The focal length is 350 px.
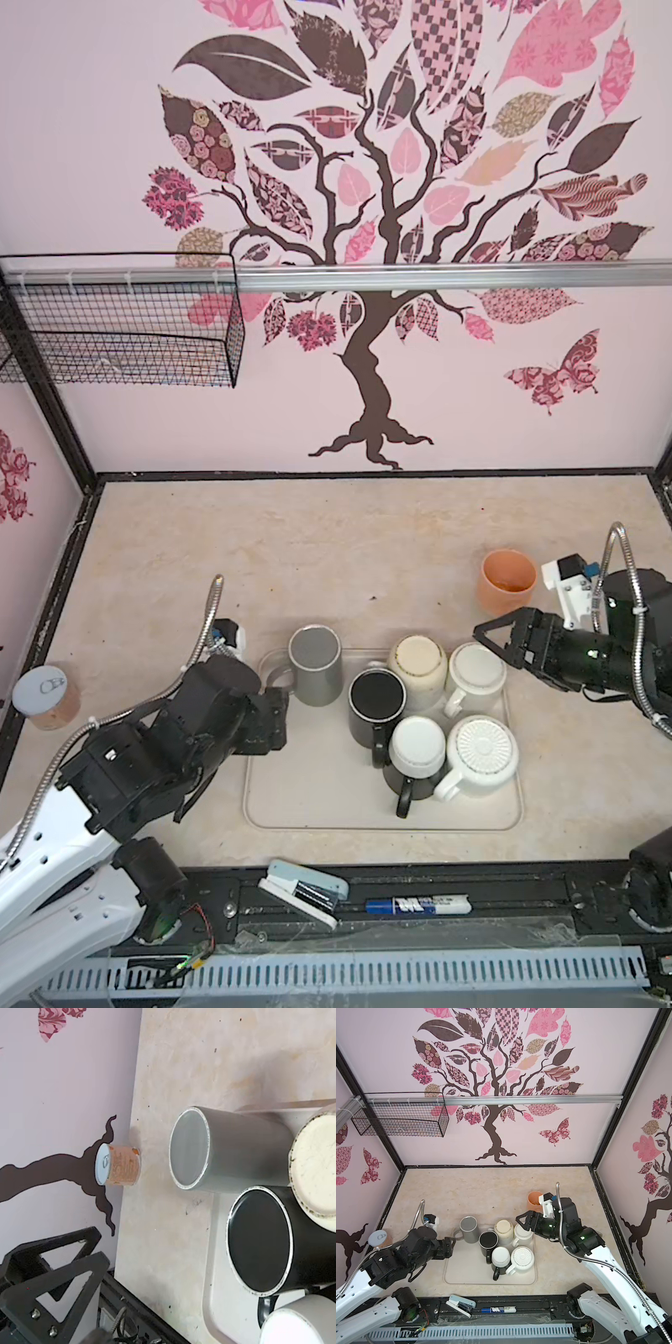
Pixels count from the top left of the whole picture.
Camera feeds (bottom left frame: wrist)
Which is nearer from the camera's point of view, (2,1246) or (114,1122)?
(2,1246)

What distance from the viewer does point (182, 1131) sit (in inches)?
13.95

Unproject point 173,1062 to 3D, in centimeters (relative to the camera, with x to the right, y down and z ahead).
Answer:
(1.3, -19.1, 62.6)

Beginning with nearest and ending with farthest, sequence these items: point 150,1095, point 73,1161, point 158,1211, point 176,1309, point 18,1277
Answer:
point 18,1277 → point 176,1309 → point 158,1211 → point 150,1095 → point 73,1161

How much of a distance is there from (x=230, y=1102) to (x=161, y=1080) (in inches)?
9.07

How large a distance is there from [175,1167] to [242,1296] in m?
0.179

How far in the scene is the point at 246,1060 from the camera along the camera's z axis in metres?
0.447

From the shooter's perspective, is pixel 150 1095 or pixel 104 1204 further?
pixel 104 1204

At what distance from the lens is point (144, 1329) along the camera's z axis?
24.80 inches

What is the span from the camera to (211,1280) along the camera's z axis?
48.3cm

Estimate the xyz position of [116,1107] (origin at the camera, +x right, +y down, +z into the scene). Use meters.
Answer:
(-0.110, -0.151, 0.840)

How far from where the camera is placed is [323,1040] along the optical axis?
1.097 feet

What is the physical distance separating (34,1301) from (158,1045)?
506 mm

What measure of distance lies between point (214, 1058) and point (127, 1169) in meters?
0.280

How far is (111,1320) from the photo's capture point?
772 mm

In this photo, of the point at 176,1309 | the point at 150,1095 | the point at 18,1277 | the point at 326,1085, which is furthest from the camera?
the point at 150,1095

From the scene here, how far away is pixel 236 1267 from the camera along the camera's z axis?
0.969 feet

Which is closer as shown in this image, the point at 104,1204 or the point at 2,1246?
the point at 2,1246

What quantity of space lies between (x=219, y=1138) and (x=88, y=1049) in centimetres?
57.8

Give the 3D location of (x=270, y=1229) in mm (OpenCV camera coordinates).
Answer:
(79, 38, 263)

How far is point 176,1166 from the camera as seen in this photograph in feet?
1.184

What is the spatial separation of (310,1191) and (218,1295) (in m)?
0.275

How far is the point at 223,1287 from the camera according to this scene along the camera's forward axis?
1.513ft
